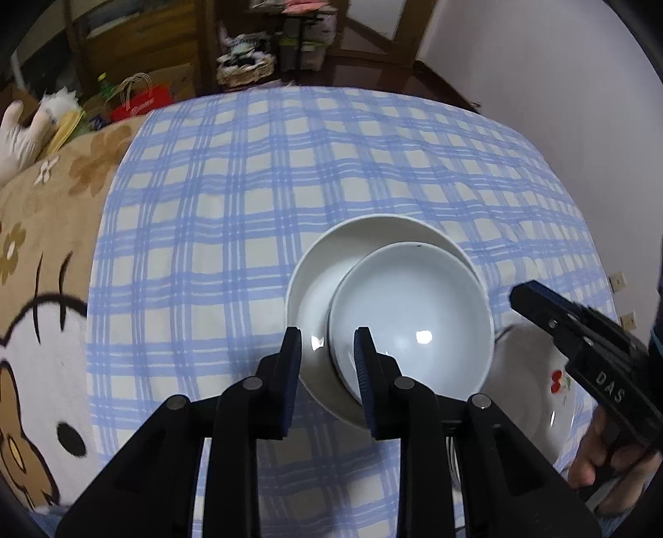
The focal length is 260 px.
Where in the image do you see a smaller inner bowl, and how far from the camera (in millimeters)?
(410, 327), 162 millimeters

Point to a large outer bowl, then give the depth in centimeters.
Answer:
(332, 265), 16.9 centimeters

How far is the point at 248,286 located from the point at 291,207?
8.8 cm

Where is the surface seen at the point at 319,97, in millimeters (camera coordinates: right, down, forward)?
(-13, -261, 323)

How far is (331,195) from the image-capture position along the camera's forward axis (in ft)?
0.822

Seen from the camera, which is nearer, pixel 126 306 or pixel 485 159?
pixel 126 306

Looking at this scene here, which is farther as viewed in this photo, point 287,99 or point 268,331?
point 287,99

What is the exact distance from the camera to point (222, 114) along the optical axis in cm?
29.9

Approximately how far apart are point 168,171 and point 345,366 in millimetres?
280

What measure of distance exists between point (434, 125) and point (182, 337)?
44.0 centimetres

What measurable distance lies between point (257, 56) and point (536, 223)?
125.6 centimetres

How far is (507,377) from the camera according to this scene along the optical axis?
0.617 feet

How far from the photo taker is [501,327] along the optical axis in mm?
217

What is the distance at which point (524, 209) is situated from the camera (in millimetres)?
291

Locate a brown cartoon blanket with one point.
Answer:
(45, 257)

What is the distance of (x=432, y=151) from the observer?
0.310 m

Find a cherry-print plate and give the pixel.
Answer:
(535, 385)

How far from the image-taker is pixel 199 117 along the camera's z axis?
294 millimetres

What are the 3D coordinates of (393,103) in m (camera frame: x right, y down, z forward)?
(0.107, -0.273, 0.347)

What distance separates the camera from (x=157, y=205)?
219mm

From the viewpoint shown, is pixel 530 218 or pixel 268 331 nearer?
pixel 268 331
